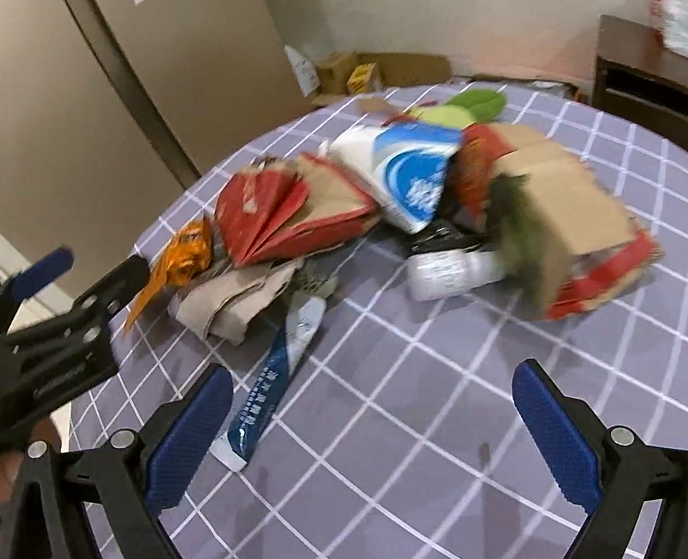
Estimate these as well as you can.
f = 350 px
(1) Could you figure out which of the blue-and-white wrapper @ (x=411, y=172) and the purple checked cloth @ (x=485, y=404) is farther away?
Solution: The blue-and-white wrapper.
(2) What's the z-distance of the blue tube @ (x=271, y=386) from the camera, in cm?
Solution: About 17.4 centimetres from the camera.
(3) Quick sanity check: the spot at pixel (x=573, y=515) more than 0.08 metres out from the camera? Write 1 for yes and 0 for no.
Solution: 1
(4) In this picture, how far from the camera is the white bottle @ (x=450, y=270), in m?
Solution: Somewhere near 0.168 metres.
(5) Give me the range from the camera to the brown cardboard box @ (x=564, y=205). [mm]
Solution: About 113 millimetres.
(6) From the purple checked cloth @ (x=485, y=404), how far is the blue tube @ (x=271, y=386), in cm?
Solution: I get 10.6 centimetres.
